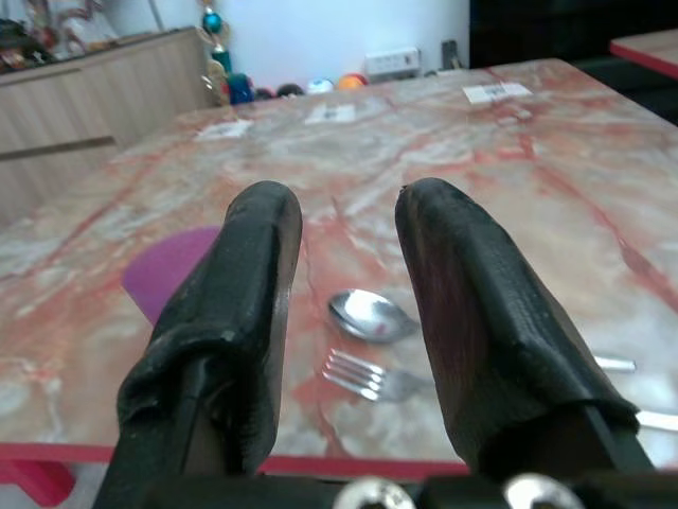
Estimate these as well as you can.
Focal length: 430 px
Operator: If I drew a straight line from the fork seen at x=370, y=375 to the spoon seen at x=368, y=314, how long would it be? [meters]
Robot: About 0.040 meters.
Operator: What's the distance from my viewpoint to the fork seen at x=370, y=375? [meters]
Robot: The camera is 0.259 meters from the fork seen at x=370, y=375.
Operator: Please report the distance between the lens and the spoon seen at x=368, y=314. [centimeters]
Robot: It's roughly 27.7 centimeters from the lens.
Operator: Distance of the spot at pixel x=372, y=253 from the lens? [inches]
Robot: It's about 14.8 inches away.
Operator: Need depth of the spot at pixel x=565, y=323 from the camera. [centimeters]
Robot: The depth is 6.8 centimeters.
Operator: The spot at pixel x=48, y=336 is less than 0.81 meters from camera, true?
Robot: yes
